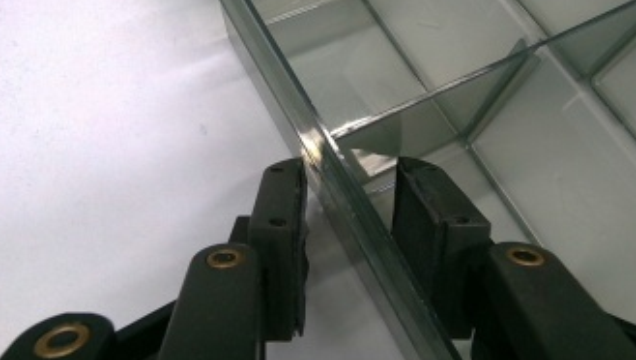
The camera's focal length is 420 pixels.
Say which is nearer to the lens: the spot at pixel [167, 16] or the spot at pixel [318, 155]. Answer in a sentence.
The spot at pixel [318, 155] is closest.
What distance is the side wall at [339, 190] from the camera at (millimeters)? Answer in a sentence.
Its depth is about 71 mm.
I want to know how far the spot at pixel [577, 169] is from the camera. [millimeters] Tell me briefly.
Roughly 89 mm from the viewpoint.
